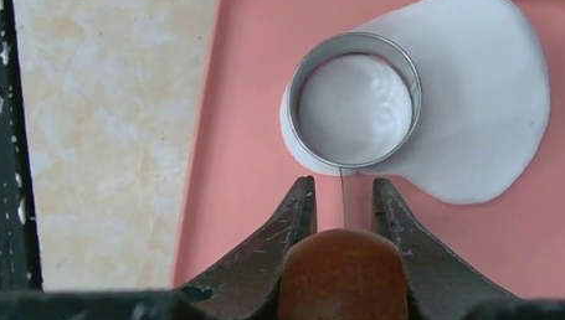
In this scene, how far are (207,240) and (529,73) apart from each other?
0.663 ft

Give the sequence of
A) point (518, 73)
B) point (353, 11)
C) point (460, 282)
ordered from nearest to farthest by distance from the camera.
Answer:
1. point (460, 282)
2. point (518, 73)
3. point (353, 11)

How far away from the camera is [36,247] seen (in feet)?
1.085

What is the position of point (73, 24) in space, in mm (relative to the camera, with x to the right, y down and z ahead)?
(-123, -82, 335)

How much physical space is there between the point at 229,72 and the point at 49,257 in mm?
145

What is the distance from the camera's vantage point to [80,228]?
327 millimetres

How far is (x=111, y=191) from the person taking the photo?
0.326 metres

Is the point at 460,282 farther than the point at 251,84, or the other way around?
the point at 251,84

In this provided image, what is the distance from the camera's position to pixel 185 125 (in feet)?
1.055

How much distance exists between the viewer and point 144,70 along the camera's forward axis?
32.7 centimetres

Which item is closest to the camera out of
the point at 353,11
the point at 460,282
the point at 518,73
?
the point at 460,282

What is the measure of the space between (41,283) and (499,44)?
290 millimetres

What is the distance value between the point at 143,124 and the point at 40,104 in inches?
2.46

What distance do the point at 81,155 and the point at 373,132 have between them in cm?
16.9

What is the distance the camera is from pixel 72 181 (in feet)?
1.080

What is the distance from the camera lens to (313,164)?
30.3 cm

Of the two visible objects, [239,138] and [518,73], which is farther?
[239,138]

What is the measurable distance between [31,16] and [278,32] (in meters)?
0.149

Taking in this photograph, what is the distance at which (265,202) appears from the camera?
1.017 feet

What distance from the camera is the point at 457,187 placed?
0.290m

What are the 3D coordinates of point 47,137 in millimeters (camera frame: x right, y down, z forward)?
(-134, -14, 333)

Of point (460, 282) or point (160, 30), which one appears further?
point (160, 30)

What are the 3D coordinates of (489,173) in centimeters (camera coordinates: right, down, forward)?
(11.5, 0.7, 28.5)
